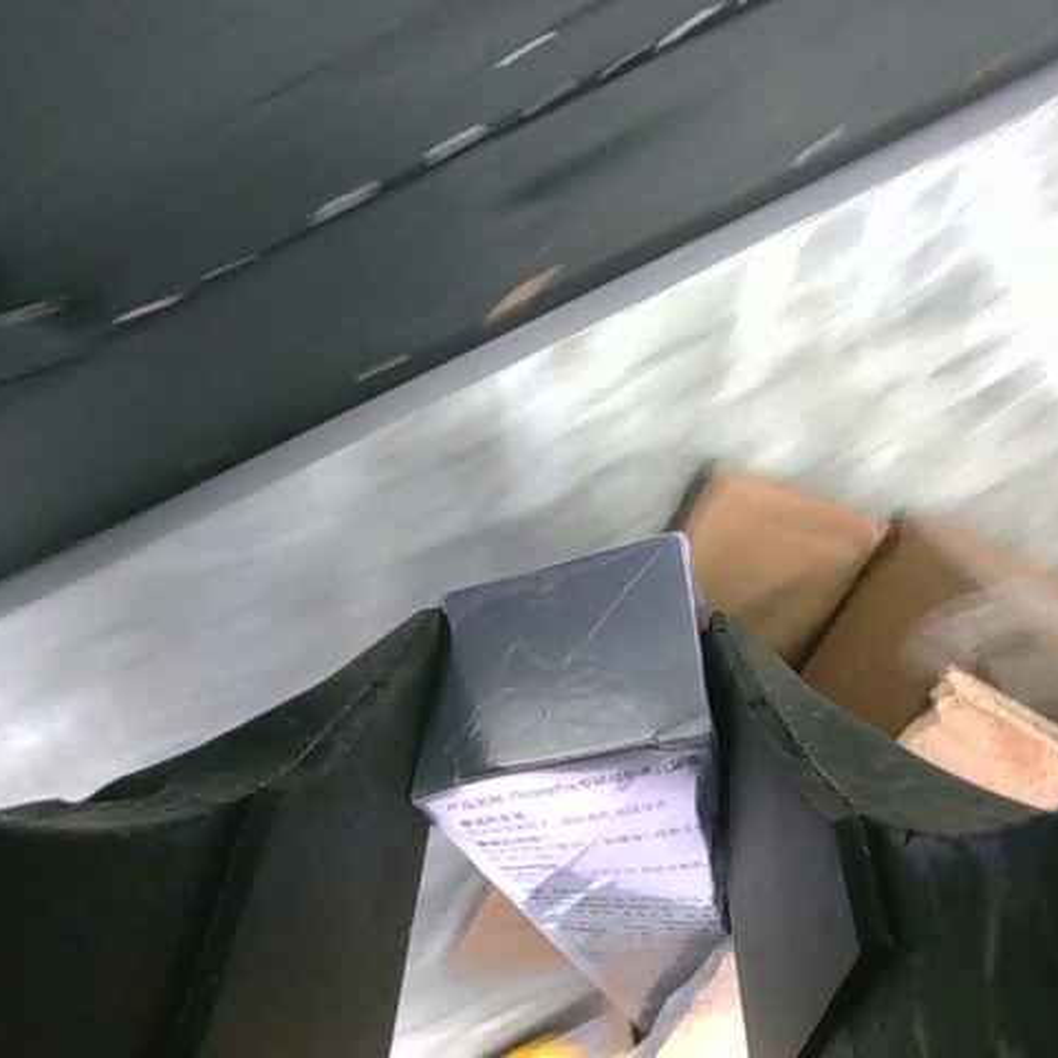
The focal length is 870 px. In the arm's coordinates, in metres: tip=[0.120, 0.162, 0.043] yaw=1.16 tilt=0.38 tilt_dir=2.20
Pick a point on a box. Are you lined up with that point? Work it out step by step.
Box: at (567, 765)
Where the gripper would land: (574, 631)
Gap right in the image ≈ -0.007 m
Gap up in the image ≈ 0.007 m (as if seen from straight overhead; perspective puts the point's pixel below the landing spot)
Image right, in the arm's axes = (cos(yaw), sin(yaw)) = (cos(1.16), sin(1.16)) = (0.399, 0.917)
Image up, in the arm's axes = (-sin(yaw), cos(yaw)) = (-0.917, 0.399)
Move = gap right × image right + gap up × image up = -0.007 × (0.399, 0.917) + 0.007 × (-0.917, 0.399) = (-0.009, -0.004) m
Target = tip + move = (0.120, 0.162) + (-0.009, -0.004) = (0.111, 0.158) m
Length of the move = √((-0.009)² + (-0.004)²) = 0.010 m
Lined up (within 0.02 m)? 0.010 < 0.02, so yes
